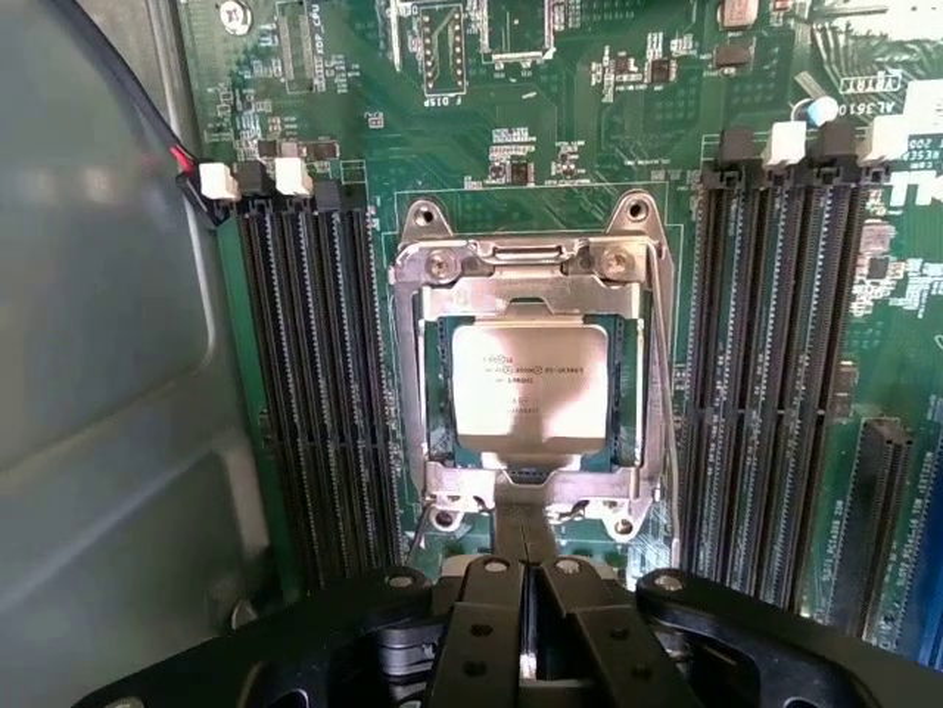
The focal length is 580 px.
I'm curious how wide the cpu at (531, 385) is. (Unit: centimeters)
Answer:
4.3 centimeters.
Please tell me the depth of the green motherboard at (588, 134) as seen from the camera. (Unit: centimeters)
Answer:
14.5 centimeters.
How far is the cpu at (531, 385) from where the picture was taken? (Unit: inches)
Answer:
6.3 inches.
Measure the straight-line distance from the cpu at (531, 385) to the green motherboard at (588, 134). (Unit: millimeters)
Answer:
66 millimeters.
